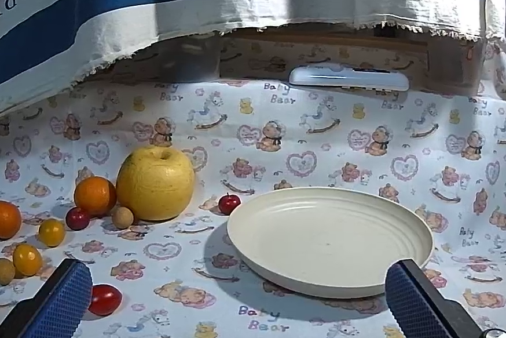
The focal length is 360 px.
Would nudging the camera rightward bring the red cherry tomato at pixel (105, 297) closer to the middle of the view? no
Swinging the camera to the right, is the big yellow fruit at pixel (157, 177) lost from view earlier or later than the middle of the current shot? earlier
